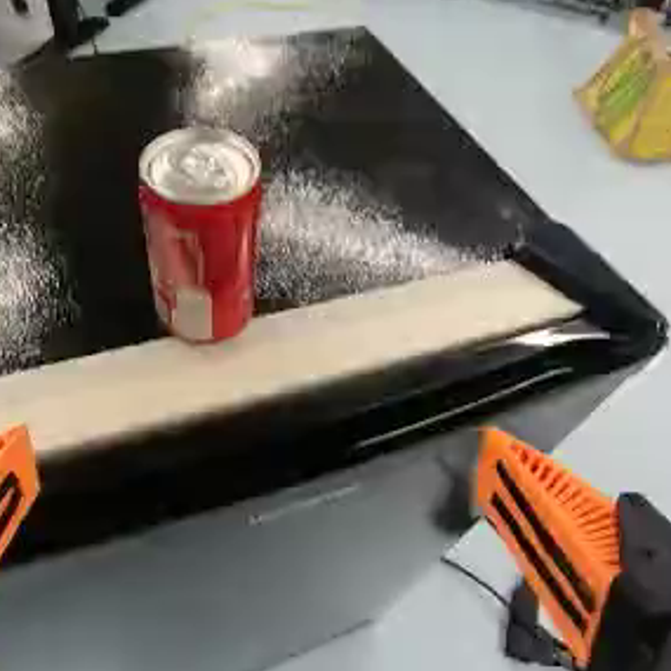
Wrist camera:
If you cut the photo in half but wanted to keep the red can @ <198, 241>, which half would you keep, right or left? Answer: left
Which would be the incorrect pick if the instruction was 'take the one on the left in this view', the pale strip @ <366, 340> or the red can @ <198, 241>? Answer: the pale strip
